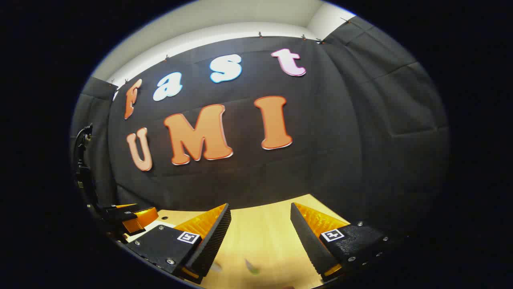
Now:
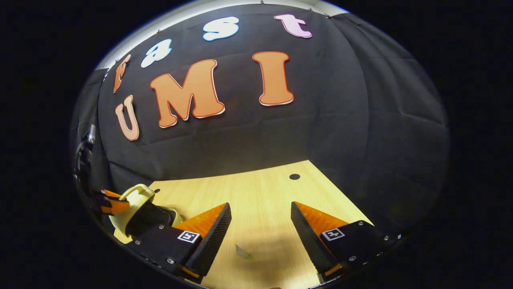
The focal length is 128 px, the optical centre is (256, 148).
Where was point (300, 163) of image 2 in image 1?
[302, 197]
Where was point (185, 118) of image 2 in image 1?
[197, 158]
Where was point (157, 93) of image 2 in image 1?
[171, 132]
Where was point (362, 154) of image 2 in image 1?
[359, 181]
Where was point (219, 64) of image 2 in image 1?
[227, 109]
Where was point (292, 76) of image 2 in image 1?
[290, 119]
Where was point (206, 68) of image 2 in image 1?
[215, 113]
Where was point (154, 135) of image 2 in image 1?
[166, 169]
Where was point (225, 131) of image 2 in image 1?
[233, 171]
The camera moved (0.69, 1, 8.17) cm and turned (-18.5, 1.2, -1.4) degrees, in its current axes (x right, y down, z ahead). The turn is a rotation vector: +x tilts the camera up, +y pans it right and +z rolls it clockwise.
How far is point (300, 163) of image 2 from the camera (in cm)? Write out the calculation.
Match in image 1: (302, 197)
Lens distortion: too large to triangulate
Depth by eye ≈ 72.4 cm
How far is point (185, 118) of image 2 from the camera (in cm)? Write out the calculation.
Match in image 1: (197, 158)
Lens distortion: too large to triangulate
Depth by eye ≈ 51.9 cm
